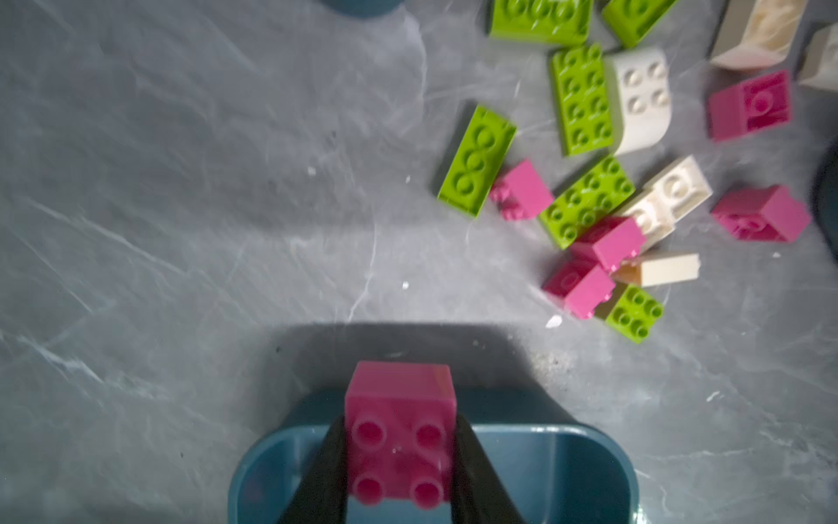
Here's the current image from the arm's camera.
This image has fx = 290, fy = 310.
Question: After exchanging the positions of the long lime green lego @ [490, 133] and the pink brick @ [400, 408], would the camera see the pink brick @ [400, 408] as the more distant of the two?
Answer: yes

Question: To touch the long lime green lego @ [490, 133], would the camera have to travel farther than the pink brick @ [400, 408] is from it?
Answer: yes

